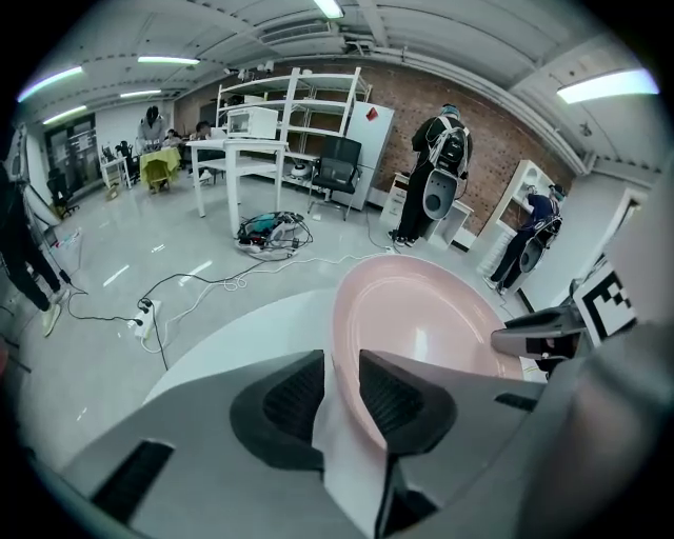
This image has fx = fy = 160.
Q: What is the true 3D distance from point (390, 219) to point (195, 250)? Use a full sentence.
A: From point (390, 219) to point (195, 250) it is 2.349 meters.
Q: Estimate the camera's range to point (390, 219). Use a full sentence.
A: Along the camera's viewing axis, point (390, 219) is 2.252 meters out.
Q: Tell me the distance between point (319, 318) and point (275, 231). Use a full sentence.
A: Taking depth into account, point (319, 318) and point (275, 231) are 1.194 meters apart.
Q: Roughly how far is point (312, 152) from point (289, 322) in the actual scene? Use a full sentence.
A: Measured in 3D, the distance from point (312, 152) to point (289, 322) is 3.274 meters.
